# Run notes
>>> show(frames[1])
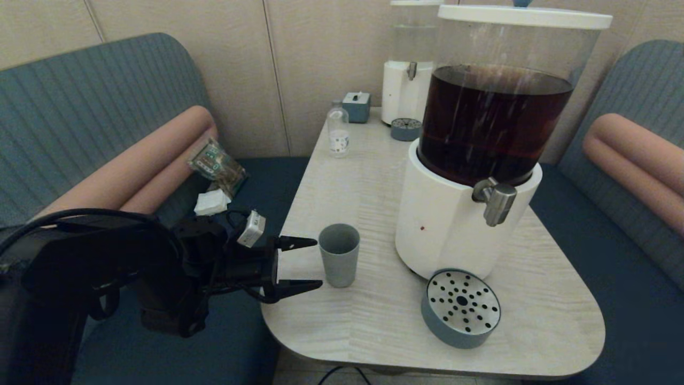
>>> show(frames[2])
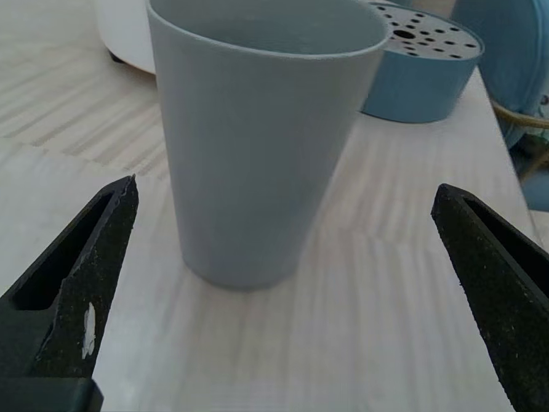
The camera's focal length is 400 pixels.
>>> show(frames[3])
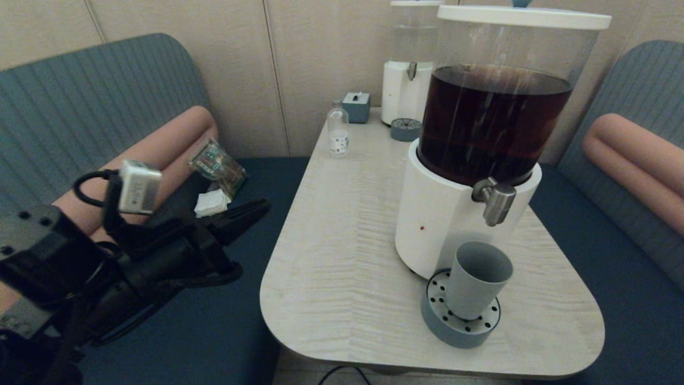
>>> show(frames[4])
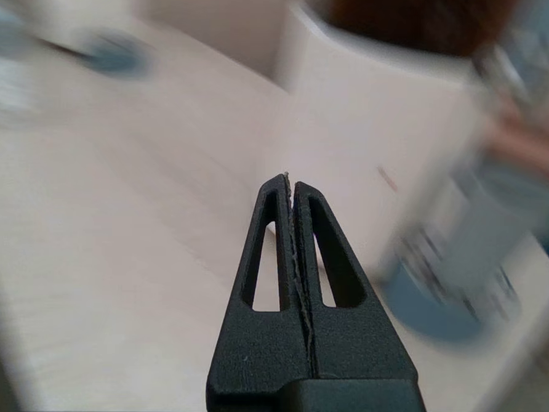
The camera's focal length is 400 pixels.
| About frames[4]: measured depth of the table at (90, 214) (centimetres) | 48 |
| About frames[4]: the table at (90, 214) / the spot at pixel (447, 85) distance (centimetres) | 41 |
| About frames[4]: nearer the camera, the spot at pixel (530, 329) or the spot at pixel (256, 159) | spot at pixel (530, 329) |
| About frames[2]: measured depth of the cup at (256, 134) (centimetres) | 14 |
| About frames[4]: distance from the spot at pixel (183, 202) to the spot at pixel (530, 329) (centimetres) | 44 |
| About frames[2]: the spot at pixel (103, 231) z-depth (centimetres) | 10 |
